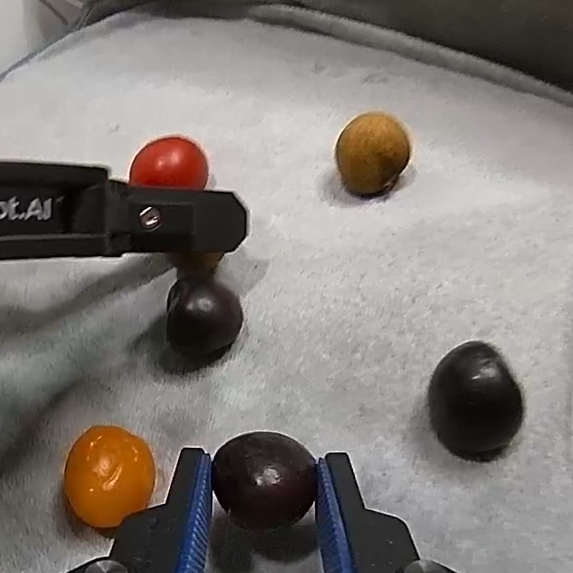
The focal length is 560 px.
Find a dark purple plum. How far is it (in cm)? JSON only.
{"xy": [263, 494], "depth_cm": 11.7}
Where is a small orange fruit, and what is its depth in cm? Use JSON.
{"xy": [109, 487], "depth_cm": 13.2}
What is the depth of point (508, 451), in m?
0.131
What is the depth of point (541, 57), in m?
0.218
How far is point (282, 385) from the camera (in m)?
0.159
